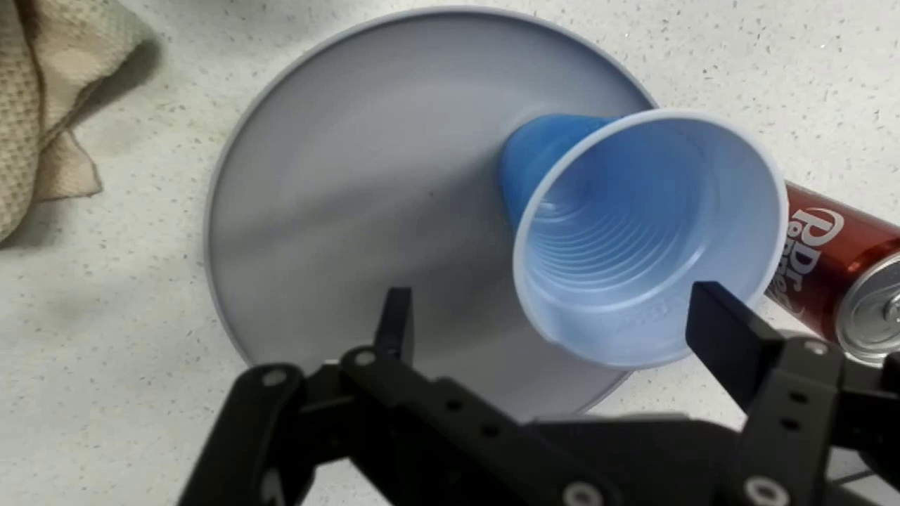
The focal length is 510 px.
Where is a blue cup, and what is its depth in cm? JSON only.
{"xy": [625, 218], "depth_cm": 24.4}
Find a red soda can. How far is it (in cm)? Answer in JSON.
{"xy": [836, 261], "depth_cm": 21.6}
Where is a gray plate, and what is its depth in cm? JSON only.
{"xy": [351, 154], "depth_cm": 26.4}
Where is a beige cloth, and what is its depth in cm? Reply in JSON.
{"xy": [67, 70], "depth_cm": 21.7}
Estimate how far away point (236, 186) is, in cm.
25.8
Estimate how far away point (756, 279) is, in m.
0.180
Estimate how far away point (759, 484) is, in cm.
7.0
